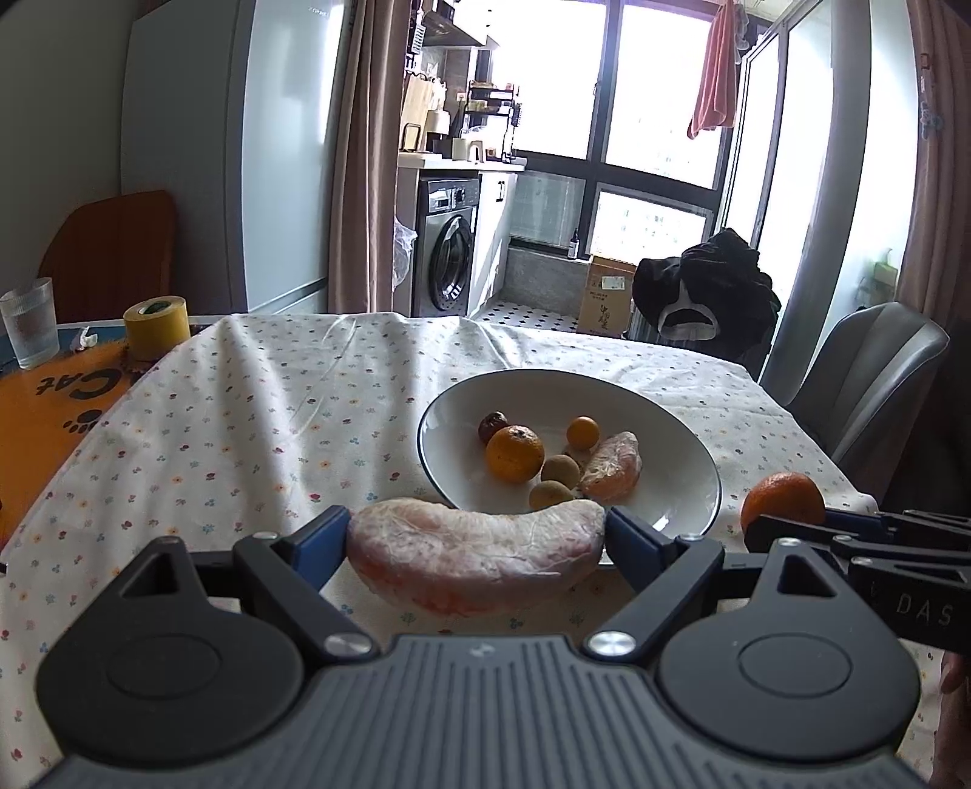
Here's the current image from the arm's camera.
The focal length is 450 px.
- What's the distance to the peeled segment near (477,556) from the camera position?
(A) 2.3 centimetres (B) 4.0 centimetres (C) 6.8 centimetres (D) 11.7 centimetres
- (D)
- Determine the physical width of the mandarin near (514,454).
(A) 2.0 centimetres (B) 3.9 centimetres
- (B)
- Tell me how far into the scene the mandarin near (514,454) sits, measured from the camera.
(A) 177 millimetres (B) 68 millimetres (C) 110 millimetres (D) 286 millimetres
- (D)
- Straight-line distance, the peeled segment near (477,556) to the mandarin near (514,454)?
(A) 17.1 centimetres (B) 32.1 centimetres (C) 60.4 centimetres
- (A)
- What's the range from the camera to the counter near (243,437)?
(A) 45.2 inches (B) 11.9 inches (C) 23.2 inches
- (B)
